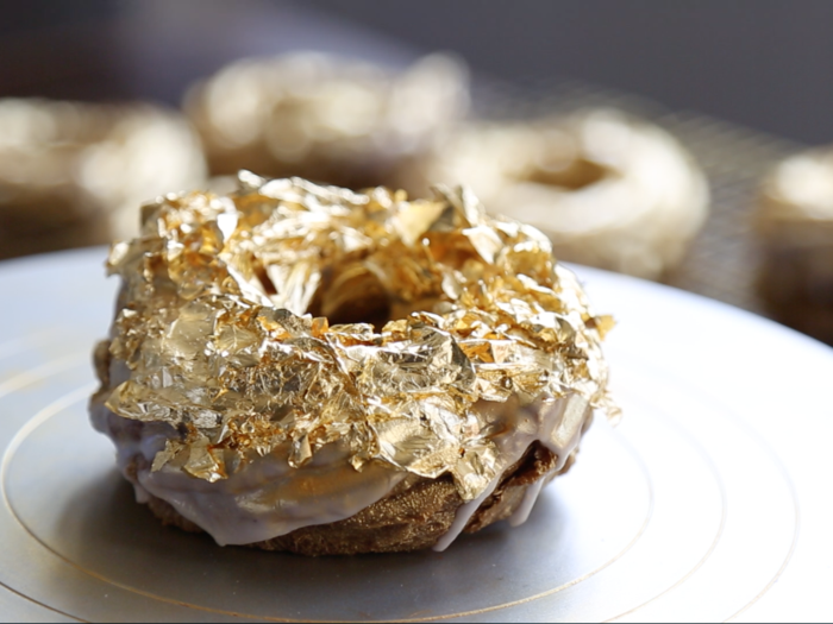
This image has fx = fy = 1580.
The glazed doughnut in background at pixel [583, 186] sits 55.8 cm from the camera.
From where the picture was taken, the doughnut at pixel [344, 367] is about 24.0 cm away.
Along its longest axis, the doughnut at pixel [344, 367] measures 8.1 cm.
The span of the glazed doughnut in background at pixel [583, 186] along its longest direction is 9.4 cm.
